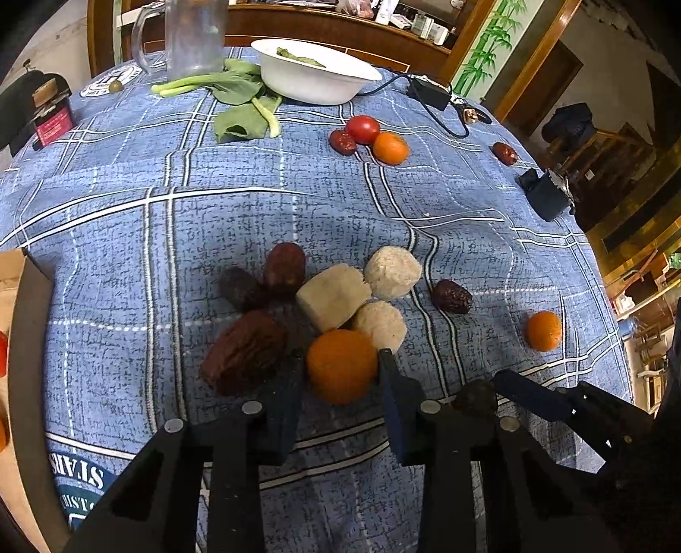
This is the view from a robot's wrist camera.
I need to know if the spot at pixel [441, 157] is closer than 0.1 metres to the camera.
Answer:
Nope
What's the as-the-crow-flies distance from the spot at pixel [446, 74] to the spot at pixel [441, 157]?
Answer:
Roughly 0.679 metres
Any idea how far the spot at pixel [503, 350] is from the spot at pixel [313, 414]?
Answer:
Roughly 0.135 metres
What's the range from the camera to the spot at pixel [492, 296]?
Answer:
Roughly 0.179 metres
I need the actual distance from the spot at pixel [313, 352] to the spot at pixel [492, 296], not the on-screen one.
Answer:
Roughly 0.146 metres
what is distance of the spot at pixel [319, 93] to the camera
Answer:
Roughly 0.222 metres
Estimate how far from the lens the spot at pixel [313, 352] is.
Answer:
Roughly 0.109 metres
